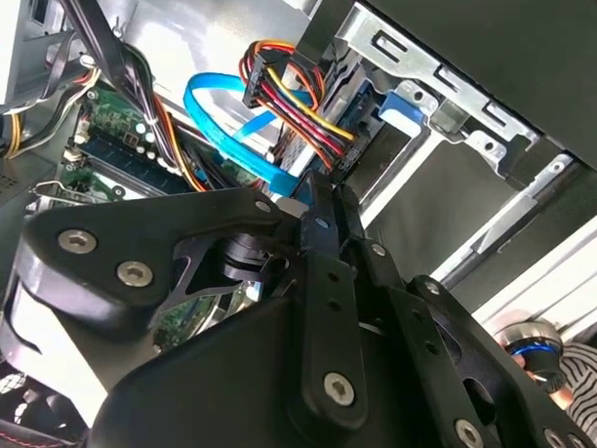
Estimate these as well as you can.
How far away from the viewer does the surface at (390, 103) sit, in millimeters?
~142 millimeters
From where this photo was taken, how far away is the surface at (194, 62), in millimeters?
~295 millimeters
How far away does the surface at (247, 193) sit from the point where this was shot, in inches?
~4.6 inches
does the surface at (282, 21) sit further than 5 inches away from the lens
Yes
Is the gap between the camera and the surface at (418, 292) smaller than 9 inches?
Yes
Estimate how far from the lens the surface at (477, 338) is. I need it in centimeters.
~10.6 centimeters
